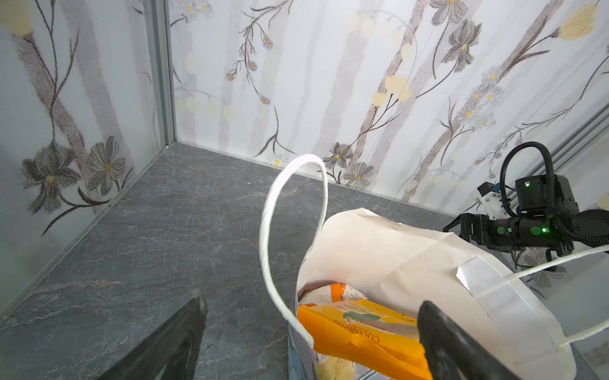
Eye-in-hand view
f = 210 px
Input: Which is closest to the camera between pixel (209, 102) and pixel (157, 183)?
Output: Pixel (157, 183).
Input: Looking at this photo, would you say pixel (477, 157) is nearer to the camera than pixel (111, 172)?
Output: No.
Input: Find the distance between pixel (209, 102) and pixel (157, 183).
Output: 24.3 centimetres.
Input: What is the depth value of pixel (524, 168)?
Output: 75.4 centimetres.
Input: Would you say pixel (232, 335) sits under 20 centimetres away from the camera?
Output: No.
Input: Checking: how far is pixel (534, 105) from my camera right now?
Output: 63.1 centimetres.
